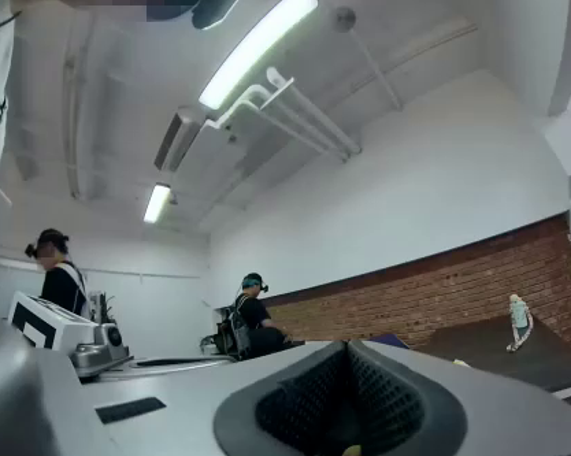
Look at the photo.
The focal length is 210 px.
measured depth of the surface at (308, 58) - 1821 millimeters.
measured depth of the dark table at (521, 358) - 444 millimeters.
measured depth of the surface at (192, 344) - 4150 millimeters.
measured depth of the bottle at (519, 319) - 714 millimeters.
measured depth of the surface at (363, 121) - 2376 millimeters.
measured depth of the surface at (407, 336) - 1718 millimeters.
